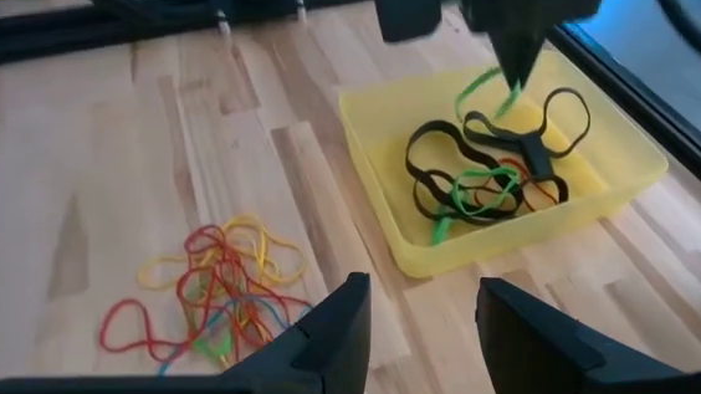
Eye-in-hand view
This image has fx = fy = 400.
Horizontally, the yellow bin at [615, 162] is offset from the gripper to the right.
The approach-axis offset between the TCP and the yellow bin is 0.306 metres.
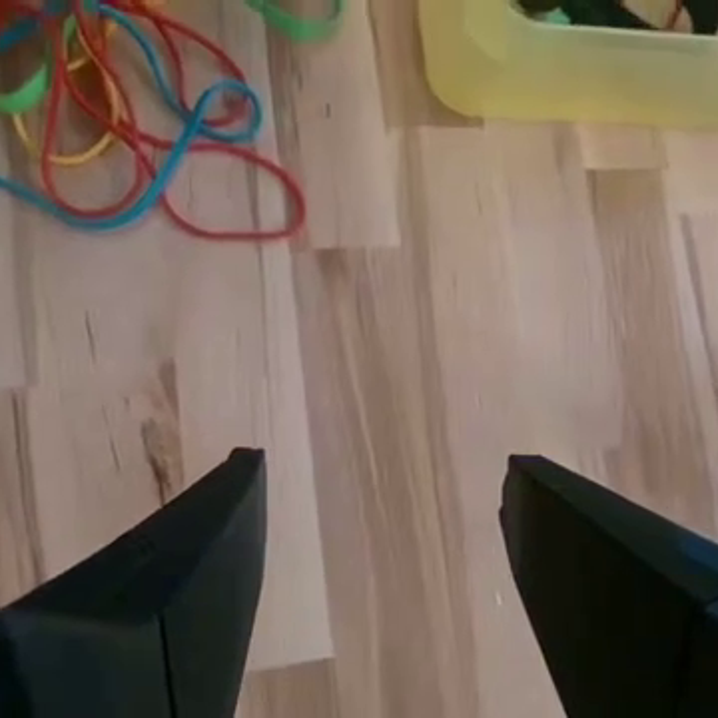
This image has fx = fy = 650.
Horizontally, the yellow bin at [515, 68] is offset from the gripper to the right.
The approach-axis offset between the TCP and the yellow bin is 0.151 metres.
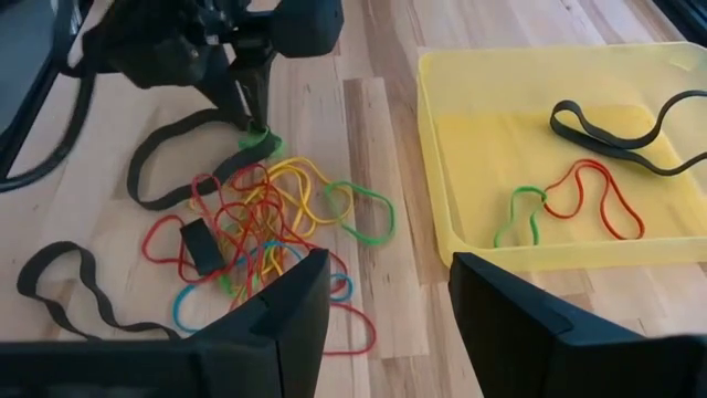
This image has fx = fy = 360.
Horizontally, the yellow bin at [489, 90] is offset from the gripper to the right.
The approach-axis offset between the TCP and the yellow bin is 0.257 metres.
